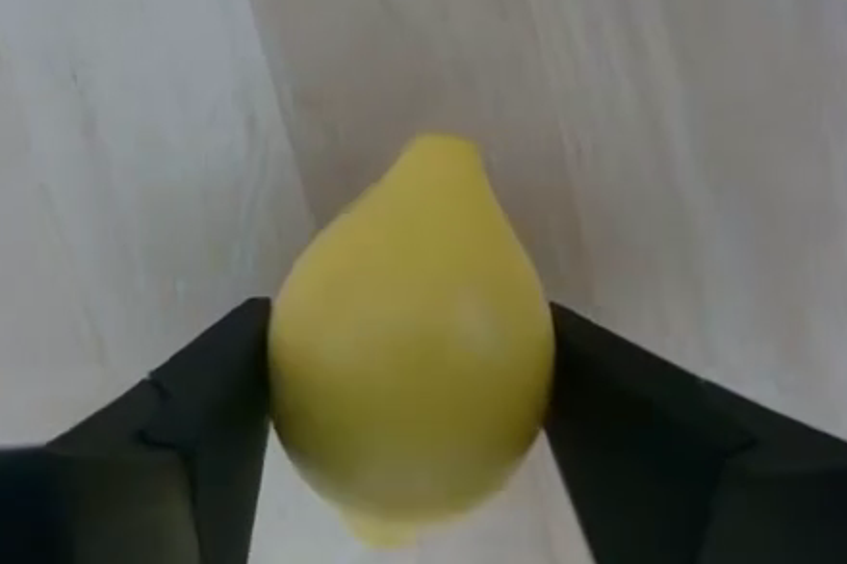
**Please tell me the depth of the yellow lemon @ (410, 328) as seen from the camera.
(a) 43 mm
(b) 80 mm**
(b)

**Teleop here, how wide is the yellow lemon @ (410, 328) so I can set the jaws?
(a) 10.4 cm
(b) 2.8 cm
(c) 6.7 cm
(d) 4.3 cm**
(d)

